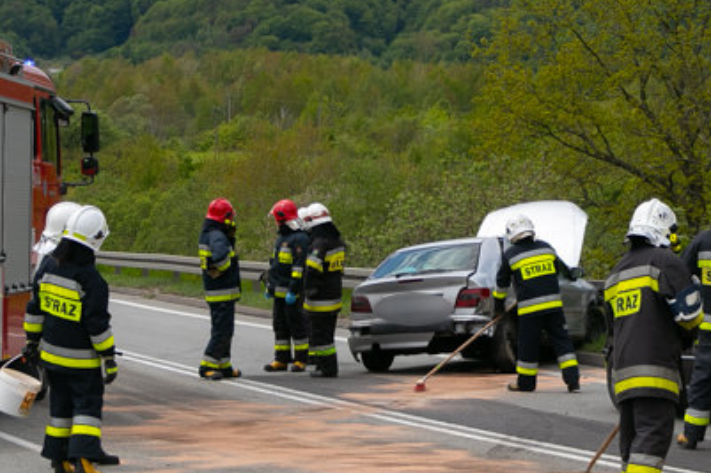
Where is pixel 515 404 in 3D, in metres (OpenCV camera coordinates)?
(1.51, 1.60, 16.01)

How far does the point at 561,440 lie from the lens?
13.4m

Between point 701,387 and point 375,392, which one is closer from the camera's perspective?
point 701,387

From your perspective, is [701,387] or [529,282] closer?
[701,387]

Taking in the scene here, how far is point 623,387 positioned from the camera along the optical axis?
953 centimetres

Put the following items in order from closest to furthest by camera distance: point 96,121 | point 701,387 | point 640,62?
point 701,387
point 96,121
point 640,62

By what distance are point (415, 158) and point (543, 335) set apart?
4598 centimetres

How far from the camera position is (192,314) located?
30261 mm

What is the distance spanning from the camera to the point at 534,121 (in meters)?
39.7

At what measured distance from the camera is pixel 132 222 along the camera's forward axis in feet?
161

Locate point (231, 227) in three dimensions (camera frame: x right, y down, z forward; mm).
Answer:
(-1375, -98, 18675)

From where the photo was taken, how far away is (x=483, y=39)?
41.1 metres

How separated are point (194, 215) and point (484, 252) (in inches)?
1013

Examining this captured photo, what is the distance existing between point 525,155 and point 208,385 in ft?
73.2

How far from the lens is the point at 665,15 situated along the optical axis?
38.8 metres

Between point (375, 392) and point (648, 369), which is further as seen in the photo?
point (375, 392)

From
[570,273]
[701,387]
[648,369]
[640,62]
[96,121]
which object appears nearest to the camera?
[648,369]

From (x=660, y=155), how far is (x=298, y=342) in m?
20.9

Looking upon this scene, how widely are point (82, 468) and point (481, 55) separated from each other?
30434 millimetres

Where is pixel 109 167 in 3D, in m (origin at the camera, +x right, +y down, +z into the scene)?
(-9.90, -2.78, 67.73)

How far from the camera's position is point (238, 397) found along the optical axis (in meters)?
17.0

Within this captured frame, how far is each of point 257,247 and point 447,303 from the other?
25.3 meters

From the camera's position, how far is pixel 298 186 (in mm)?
54038
